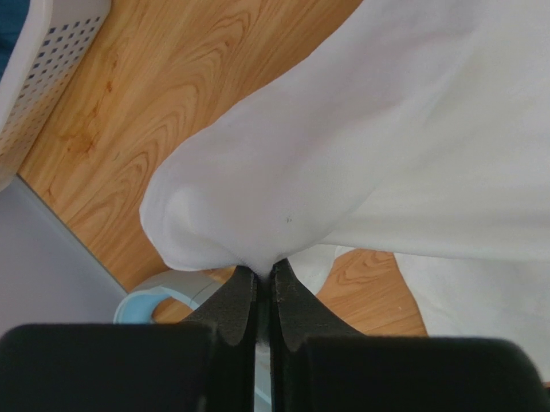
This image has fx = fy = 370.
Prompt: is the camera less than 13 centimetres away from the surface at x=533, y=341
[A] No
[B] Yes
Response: A

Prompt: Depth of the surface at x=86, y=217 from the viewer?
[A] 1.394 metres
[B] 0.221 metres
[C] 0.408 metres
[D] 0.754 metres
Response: C

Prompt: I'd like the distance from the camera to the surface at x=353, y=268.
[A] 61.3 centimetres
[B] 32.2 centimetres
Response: B

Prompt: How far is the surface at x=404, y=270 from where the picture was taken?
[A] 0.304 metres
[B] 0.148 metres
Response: A

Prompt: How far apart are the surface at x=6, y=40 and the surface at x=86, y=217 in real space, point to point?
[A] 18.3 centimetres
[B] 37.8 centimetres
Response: A

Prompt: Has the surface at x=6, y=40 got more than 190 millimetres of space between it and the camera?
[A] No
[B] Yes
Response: B

